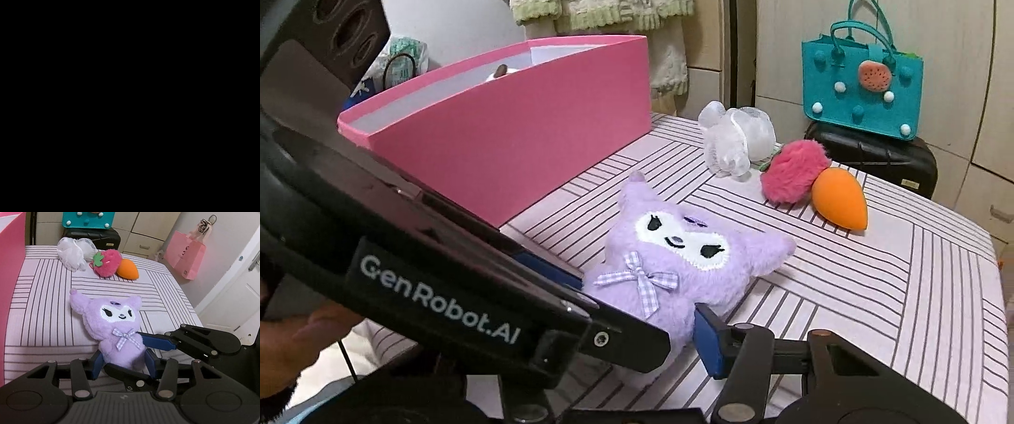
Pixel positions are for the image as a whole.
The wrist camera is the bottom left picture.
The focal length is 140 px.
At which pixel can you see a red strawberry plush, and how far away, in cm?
[107,263], 24.3 cm

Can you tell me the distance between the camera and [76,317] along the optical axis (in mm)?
193

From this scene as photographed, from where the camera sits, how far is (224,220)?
57.8 centimetres

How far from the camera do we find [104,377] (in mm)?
157

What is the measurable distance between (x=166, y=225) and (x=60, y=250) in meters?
1.067

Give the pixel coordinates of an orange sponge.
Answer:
[128,271]

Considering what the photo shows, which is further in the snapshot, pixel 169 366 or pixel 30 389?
pixel 169 366

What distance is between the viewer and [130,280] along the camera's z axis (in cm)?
29.6

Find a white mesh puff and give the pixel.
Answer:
(74, 252)

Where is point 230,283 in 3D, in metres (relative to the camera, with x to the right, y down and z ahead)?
(0.632, -0.217, 0.715)

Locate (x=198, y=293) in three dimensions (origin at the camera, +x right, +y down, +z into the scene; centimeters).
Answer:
(44.8, -16.4, 84.9)

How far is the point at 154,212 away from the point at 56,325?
1.090 m

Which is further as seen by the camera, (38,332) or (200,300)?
(200,300)

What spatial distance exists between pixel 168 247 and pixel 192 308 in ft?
2.672

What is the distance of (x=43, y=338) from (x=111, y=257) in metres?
0.181

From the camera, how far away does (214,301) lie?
0.843m

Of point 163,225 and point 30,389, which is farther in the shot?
point 163,225

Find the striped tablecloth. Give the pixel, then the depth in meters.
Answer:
[45,316], 0.174 meters

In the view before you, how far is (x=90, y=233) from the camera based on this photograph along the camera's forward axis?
2.224ft

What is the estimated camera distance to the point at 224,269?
65.7 cm

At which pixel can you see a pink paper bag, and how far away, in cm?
[186, 256], 82.8 cm

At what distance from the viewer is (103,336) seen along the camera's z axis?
15.0 centimetres

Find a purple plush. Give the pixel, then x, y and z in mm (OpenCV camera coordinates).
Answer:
[116, 323], at (-15, 6, 156)
